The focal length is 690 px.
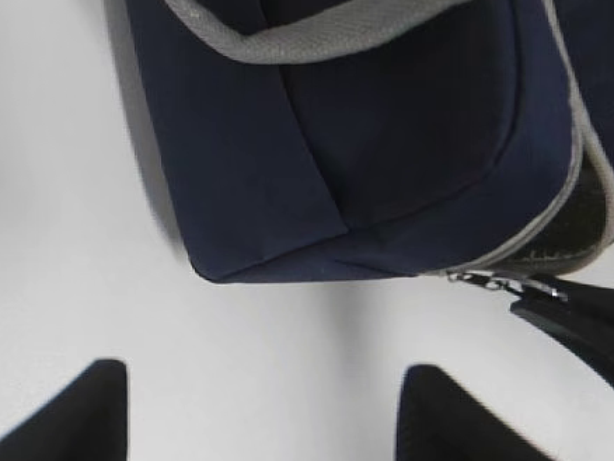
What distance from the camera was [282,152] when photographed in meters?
0.243

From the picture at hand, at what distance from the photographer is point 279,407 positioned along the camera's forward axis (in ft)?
1.302

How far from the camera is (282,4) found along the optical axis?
0.226 metres

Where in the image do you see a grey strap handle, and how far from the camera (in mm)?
(339, 17), 210 mm

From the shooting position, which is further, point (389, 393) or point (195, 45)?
point (389, 393)

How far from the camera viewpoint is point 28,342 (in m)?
0.338

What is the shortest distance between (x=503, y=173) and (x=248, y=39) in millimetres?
100

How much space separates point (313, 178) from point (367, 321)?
21.3 cm

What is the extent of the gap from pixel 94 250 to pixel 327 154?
179mm

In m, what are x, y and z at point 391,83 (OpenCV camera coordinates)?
(0.025, -0.043, 0.205)

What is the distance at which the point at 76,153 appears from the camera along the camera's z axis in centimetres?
36.0

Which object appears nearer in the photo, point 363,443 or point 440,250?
point 440,250

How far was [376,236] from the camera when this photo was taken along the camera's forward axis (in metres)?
0.221

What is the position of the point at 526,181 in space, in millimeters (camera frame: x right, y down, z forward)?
(59, -13, 194)

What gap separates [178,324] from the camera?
375mm

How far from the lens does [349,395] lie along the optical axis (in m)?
0.419
